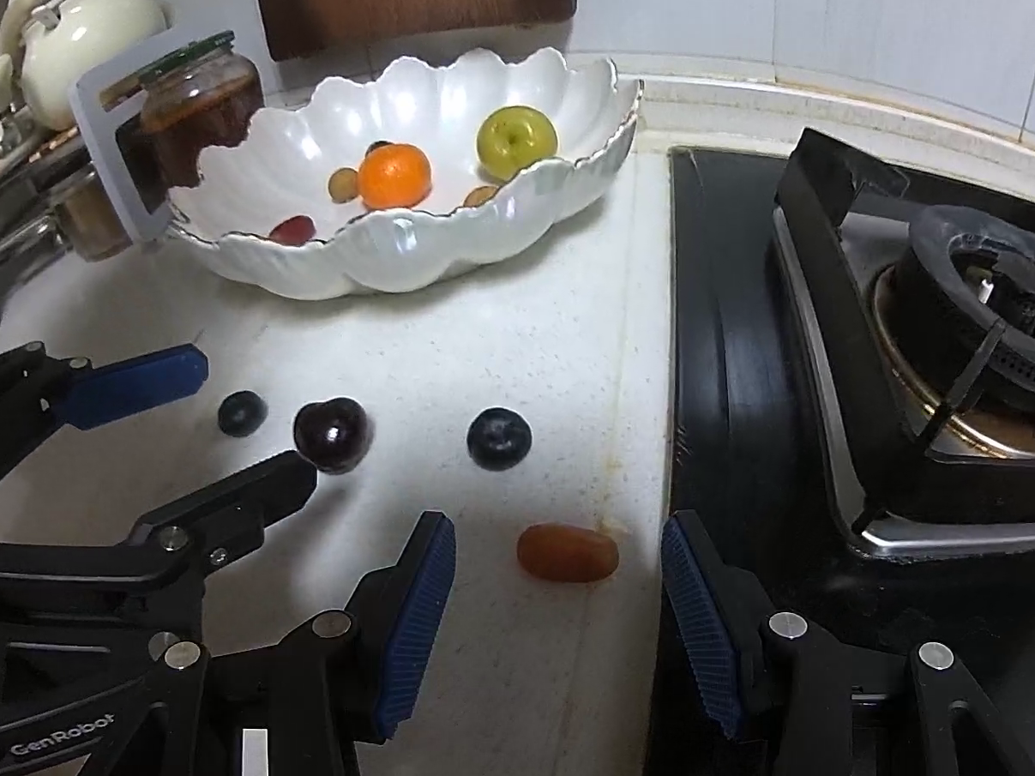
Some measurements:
Query: In this image, would the smaller dark berry near (241, 412) be right or left of the small orange-red fruit near (568, 553)?
Result: left
Query: Compared to the smaller dark berry near (241, 412), does the dark blue round fruit near (499, 439) lie to the left or the right in this wrist-camera image?
Result: right
Query: Looking at this image, is the dark blue round fruit near (499, 439) too wide for a gripper whose fingers open to 2 in? Return a boolean.
Result: false
Query: Direction in the image for moving the small orange-red fruit near (568, 553) to the smaller dark berry near (241, 412)? Answer up or down.
Result: up
